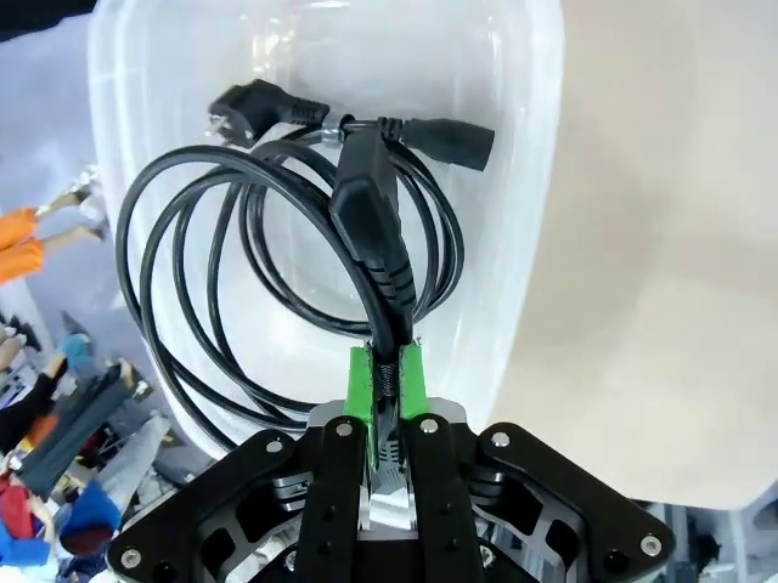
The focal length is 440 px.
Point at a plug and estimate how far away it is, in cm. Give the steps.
Position in the image: (446, 140)
Endpoints: (402, 130), (490, 151)
Span in pixels = sqrt((490 - 402)^2 + (151 - 130)^2) = 90 px
Real span ≈ 4.7 cm
Distance = focal length * real span / span in pixels = 440 * 4.7 / 90 = 23.0 cm
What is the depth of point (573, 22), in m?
0.187
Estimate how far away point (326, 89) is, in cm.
24.2
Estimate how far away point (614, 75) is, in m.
0.195
